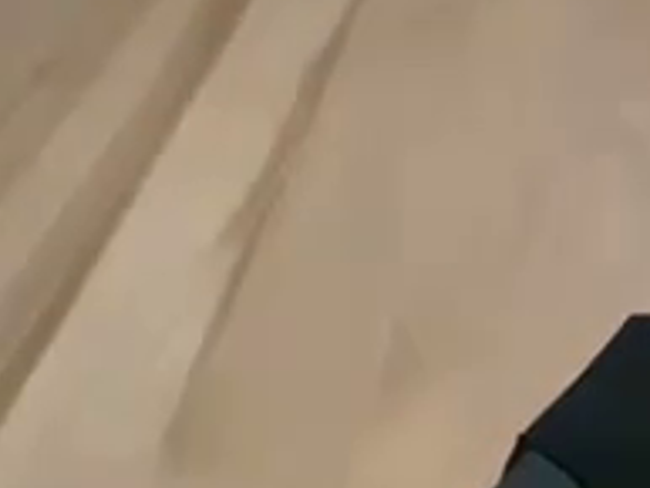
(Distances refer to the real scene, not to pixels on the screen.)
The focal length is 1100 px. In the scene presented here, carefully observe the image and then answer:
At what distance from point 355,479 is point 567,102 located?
0.148m

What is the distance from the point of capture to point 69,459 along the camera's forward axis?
280 mm

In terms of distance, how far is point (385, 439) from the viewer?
10.10 inches

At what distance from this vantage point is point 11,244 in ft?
1.166

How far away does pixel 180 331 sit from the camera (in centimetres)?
30.5

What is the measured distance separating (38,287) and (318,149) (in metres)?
0.090

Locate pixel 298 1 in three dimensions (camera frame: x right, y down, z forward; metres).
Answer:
(-0.009, -0.095, 0.436)

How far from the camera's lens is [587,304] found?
27.0 cm

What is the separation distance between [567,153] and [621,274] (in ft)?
0.185

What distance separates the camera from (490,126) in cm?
34.0

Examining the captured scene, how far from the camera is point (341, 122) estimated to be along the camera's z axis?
362mm

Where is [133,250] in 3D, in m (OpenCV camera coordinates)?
(-0.053, 0.001, 0.338)

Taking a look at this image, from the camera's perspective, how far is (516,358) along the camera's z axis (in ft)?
0.864

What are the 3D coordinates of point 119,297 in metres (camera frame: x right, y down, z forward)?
(-0.054, 0.014, 0.322)

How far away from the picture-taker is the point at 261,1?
0.443 meters
